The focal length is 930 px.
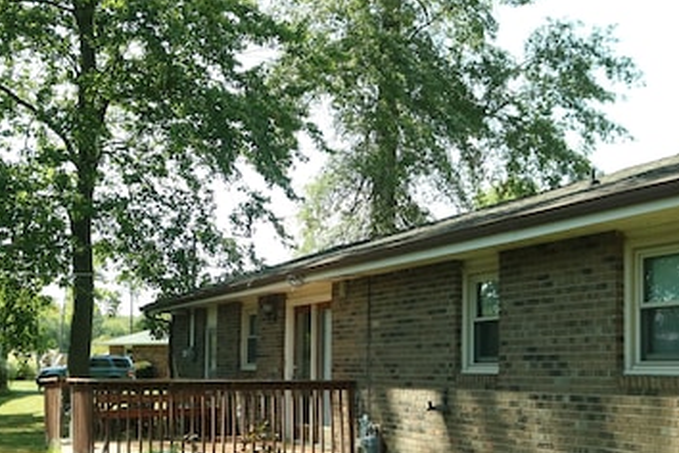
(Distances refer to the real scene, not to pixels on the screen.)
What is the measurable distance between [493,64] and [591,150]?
4.10 meters

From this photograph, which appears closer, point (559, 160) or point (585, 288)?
point (585, 288)

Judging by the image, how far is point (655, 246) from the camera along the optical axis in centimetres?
823

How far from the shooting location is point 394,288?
1222cm

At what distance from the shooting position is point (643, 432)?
25.8ft

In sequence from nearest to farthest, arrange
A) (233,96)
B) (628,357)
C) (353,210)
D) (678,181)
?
(678,181), (628,357), (233,96), (353,210)

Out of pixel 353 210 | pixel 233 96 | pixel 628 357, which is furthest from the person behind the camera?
pixel 353 210

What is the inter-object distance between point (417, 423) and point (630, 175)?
151 inches

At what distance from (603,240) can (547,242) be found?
86 cm

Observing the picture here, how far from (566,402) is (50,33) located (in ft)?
59.0

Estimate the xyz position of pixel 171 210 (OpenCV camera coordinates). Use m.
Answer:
(-4.24, -0.41, 23.40)

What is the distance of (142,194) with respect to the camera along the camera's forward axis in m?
23.2

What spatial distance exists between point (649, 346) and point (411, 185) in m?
19.9

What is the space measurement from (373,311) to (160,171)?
1178 cm

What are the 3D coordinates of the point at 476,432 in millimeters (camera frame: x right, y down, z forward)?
(1499, 2257, 10128)

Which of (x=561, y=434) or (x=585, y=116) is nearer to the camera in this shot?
(x=561, y=434)

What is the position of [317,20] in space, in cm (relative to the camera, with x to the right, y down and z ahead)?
(-66, -593, 2742)

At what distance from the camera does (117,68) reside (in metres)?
22.5

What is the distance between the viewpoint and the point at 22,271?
21.3m

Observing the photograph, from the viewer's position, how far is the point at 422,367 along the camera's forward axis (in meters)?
11.4

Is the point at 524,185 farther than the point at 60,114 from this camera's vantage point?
Yes

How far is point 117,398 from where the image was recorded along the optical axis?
37.9 feet

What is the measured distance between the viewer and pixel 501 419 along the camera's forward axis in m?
9.75
